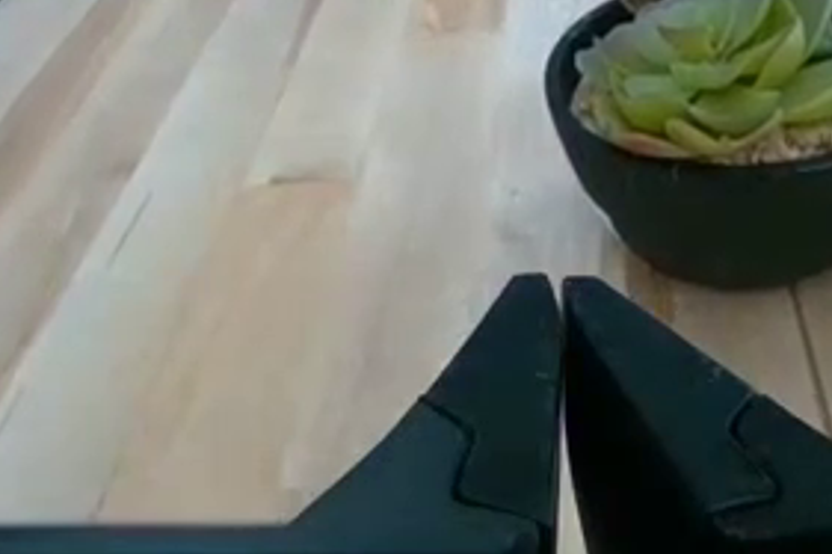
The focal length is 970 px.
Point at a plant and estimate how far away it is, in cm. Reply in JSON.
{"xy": [703, 75], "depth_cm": 22.1}
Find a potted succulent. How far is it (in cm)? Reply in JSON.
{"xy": [768, 90], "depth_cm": 22.0}
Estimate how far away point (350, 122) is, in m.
0.36
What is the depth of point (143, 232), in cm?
32.6
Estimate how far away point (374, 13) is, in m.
0.43
